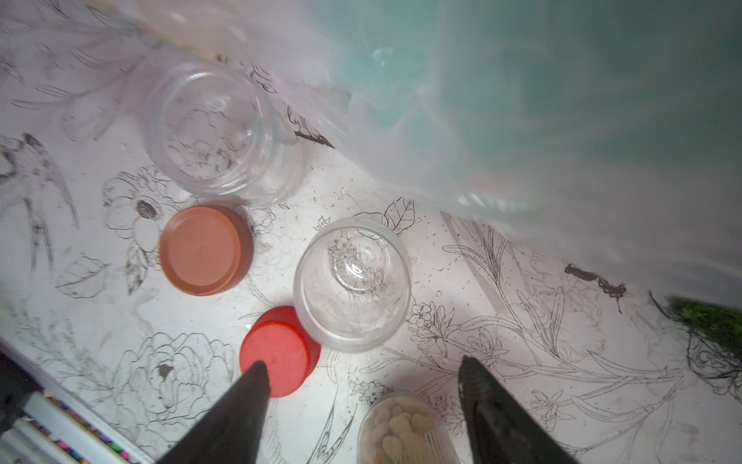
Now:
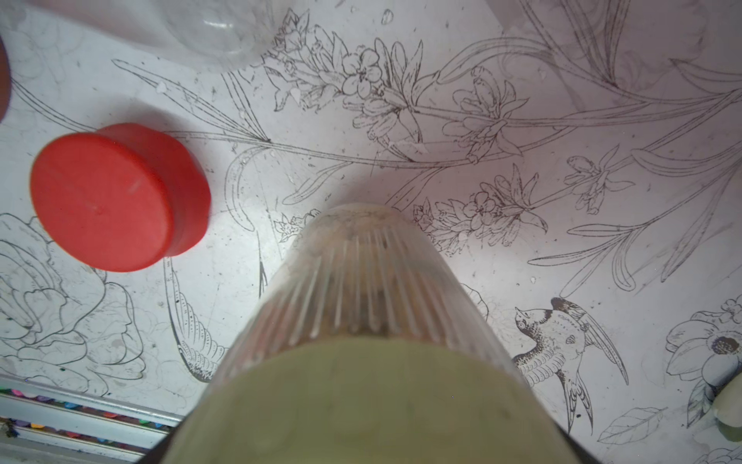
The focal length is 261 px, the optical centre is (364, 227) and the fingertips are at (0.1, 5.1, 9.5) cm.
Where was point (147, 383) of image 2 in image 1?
out of view
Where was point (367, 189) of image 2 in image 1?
[411, 377]
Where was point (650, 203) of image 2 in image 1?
[587, 434]
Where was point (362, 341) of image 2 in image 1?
out of view
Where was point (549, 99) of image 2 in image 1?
[520, 354]
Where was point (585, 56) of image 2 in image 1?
[540, 337]
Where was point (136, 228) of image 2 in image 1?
[287, 374]
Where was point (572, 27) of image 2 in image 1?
[532, 321]
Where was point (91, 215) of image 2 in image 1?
[269, 362]
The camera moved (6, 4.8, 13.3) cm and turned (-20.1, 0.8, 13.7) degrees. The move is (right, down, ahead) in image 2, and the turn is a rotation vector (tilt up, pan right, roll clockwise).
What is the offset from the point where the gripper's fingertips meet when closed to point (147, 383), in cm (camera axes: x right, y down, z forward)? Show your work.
In image 1: out of view, so can't triangulate
Estimated depth ≈ 19.5 cm
Right of the camera ≈ -16.3 cm
Down from the camera ≈ 10.9 cm
From the fingertips = (right, down, depth) − fingertips = (-16.3, 10.9, 19.5) − (0.1, 5.1, 9.5) = (-16.4, 5.8, 10.0) cm
Would the fingertips close on that exact spot? no
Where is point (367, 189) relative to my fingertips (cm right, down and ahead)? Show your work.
In image 1: (411, 377)
Lens distortion: small, but non-square pixels can throw off triangulation
Estimated depth ≈ 15.5 cm
Right of the camera ≈ 0.2 cm
Down from the camera ≈ -2.1 cm
From the fingertips = (right, down, depth) − fingertips = (0.2, -2.1, 15.5) − (0.1, 5.1, 9.5) = (0.1, -7.2, 6.0) cm
Would the fingertips close on that exact spot? no
